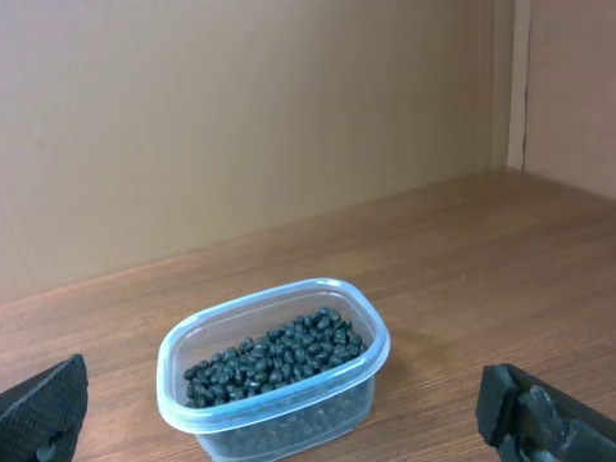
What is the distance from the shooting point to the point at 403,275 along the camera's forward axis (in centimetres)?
47.5

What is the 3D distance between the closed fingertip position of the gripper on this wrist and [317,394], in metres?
0.17

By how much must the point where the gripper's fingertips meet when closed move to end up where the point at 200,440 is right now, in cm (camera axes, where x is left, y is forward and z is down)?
(6.5, 17.2, 10.2)

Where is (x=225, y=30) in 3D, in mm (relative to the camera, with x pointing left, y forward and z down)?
(107, 530, -259)

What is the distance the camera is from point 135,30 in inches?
19.69

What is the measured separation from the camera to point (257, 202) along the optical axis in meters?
0.63

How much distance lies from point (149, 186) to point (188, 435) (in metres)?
0.36

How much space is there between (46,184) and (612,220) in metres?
0.72

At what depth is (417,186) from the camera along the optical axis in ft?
2.30

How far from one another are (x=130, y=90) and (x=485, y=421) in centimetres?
55.1

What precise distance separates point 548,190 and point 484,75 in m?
0.20

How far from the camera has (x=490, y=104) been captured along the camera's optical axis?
0.69 metres

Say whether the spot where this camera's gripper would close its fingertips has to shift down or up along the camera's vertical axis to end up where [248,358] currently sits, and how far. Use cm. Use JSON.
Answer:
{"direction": "down", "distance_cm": 5.9}

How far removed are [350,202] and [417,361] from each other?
0.36 metres

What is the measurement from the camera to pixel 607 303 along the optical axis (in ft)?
1.26

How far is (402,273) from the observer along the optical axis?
1.568 ft

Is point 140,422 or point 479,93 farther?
point 479,93

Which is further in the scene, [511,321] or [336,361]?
[511,321]

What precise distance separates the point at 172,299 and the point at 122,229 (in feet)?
0.50

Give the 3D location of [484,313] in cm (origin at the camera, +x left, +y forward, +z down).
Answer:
(-16.4, 39.5, 7.7)

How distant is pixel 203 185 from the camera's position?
0.60 metres

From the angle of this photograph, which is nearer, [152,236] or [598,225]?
[598,225]

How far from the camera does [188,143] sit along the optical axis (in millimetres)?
568

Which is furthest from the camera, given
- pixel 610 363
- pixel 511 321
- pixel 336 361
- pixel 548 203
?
pixel 548 203

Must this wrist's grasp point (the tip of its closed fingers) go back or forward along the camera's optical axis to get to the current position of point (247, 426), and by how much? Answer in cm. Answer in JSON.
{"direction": "forward", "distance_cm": 16.1}

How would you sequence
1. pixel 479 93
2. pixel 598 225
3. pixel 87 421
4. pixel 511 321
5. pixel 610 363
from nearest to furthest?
pixel 610 363 < pixel 87 421 < pixel 511 321 < pixel 598 225 < pixel 479 93

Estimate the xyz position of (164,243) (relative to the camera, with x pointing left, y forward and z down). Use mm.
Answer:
(214, 611, 18)
